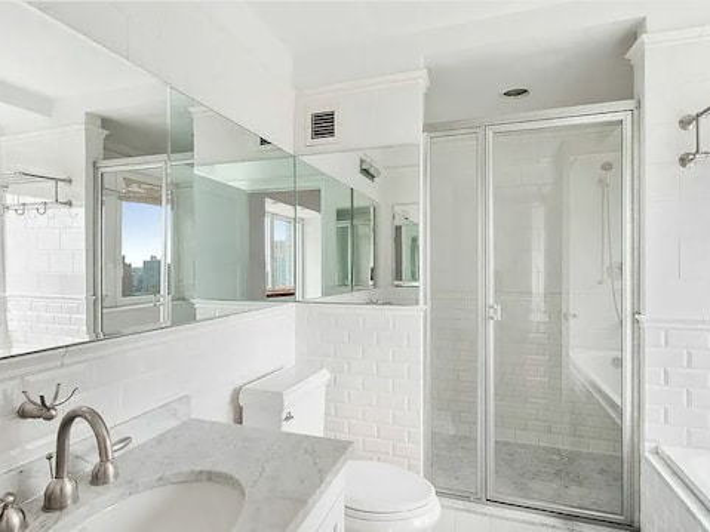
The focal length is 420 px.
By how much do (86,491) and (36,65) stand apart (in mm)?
1078

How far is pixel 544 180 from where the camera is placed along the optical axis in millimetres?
2239

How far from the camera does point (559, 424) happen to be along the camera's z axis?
2.28 metres

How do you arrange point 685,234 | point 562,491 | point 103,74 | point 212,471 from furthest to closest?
point 562,491 → point 685,234 → point 103,74 → point 212,471

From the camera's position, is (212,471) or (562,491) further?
(562,491)

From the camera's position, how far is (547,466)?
2265 mm

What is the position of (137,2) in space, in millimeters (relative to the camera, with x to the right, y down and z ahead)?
(-716, -870, 1392)

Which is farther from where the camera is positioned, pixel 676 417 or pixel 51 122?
pixel 676 417

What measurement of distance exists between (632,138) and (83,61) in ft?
7.47

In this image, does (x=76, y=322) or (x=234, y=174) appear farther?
(x=234, y=174)

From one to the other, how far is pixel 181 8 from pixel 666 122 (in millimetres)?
2099

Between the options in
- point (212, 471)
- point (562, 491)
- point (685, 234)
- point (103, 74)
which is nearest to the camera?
point (212, 471)

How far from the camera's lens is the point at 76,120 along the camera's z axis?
1212 mm

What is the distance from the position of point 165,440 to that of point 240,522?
57cm

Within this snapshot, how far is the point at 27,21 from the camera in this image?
108cm

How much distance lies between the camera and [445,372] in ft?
7.75

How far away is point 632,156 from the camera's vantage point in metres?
2.00

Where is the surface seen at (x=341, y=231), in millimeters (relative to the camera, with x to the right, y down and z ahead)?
(-77, -205, 2517)

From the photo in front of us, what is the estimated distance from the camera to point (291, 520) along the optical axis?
33.3 inches

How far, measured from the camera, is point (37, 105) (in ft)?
3.65

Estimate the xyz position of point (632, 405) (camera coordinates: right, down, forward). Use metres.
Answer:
(1.36, 0.68, 2.00)

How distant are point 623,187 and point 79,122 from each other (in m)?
2.29

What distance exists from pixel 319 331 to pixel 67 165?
1.50 metres
